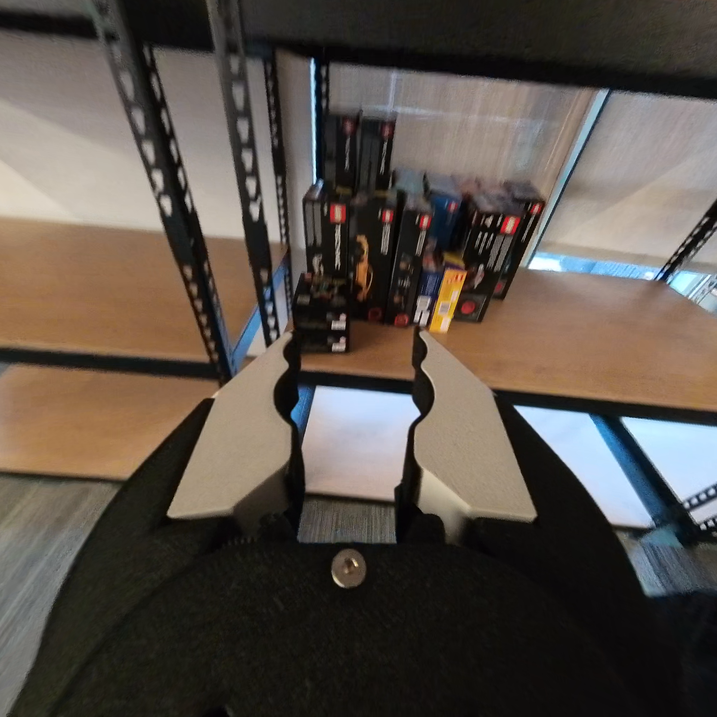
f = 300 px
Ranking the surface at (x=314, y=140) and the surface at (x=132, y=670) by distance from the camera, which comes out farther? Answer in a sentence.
Of the two, the surface at (x=314, y=140) and the surface at (x=132, y=670), the farther is the surface at (x=314, y=140).
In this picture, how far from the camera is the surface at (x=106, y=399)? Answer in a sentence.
The distance from the camera to the surface at (x=106, y=399) is 1213mm.
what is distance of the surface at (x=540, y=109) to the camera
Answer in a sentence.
Along the camera's viewing axis, the surface at (x=540, y=109) is 809mm out.
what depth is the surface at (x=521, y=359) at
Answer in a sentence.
The image puts the surface at (x=521, y=359) at a depth of 674mm.
